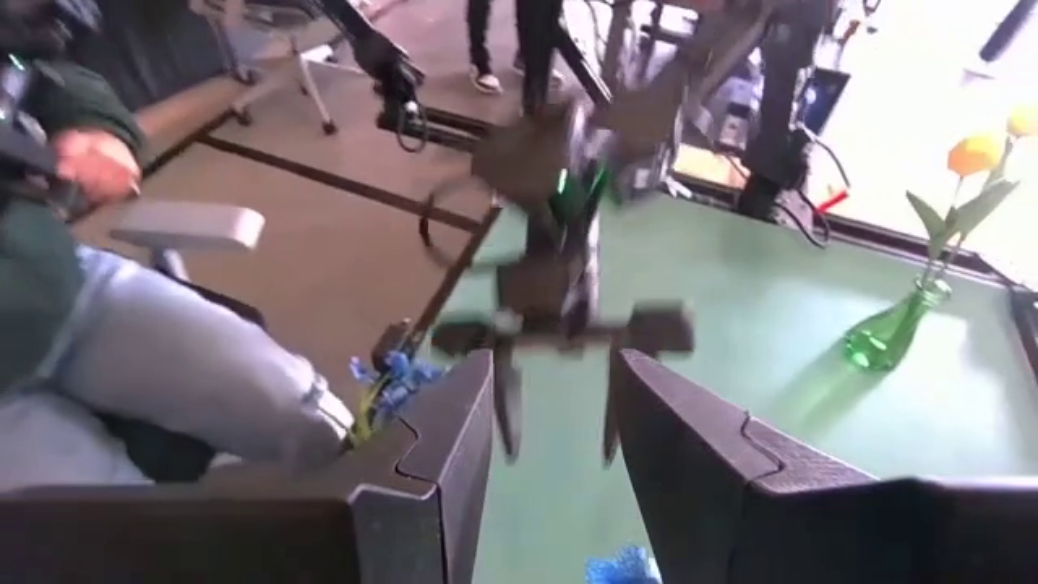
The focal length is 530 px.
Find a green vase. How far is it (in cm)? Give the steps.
Location: (878, 339)
Edge pixels: (852, 363), (950, 291)
Apparent span = √((950 - 852)² + (363 - 291)²) = 122 px
Physical span ≈ 13.4 cm
Distance = focal length × physical span / apparent span = 530 × 13.4 / 122 = 58.2 cm
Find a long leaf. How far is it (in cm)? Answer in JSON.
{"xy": [975, 210], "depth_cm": 49.0}
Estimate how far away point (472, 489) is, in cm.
7.5
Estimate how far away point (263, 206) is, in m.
2.088
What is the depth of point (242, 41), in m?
2.658
